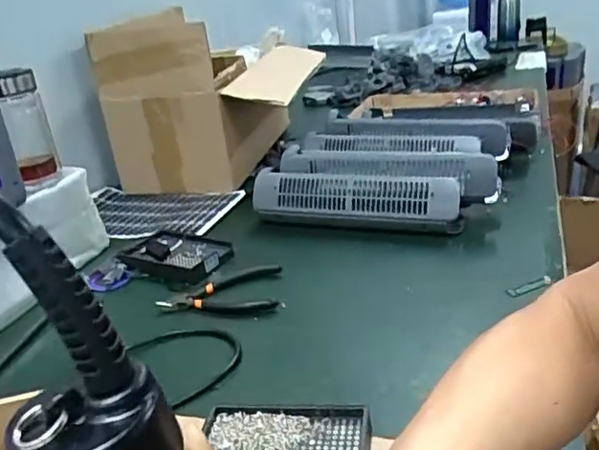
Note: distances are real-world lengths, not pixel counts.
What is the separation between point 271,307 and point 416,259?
208mm

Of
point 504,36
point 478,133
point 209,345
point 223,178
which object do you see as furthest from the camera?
point 504,36

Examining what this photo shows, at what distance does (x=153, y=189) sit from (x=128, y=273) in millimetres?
336

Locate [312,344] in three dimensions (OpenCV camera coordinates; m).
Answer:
(0.014, 0.125, 0.623)

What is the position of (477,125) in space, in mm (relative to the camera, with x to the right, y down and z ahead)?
(286, -158, 963)

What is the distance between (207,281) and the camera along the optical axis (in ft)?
2.430

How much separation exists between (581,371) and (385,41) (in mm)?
2153

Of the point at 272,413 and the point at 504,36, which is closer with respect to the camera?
the point at 272,413

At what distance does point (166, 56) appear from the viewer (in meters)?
0.999

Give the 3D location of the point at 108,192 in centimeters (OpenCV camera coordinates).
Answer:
(-34.7, -5.8, 108.3)

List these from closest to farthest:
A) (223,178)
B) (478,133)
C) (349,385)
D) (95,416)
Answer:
(95,416), (349,385), (478,133), (223,178)

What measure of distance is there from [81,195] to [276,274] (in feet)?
1.022

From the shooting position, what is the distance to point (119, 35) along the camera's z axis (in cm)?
100.0

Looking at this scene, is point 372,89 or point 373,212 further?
point 372,89

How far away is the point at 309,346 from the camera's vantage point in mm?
619

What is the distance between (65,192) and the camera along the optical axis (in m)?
0.830

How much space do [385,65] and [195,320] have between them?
1.384 m

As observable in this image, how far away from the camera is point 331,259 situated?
0.786 m

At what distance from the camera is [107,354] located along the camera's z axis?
5.31 inches

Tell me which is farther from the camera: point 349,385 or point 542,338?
point 349,385

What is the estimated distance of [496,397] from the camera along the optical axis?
28.4 centimetres

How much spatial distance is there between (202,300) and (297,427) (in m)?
0.259

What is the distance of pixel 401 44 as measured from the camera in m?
2.241
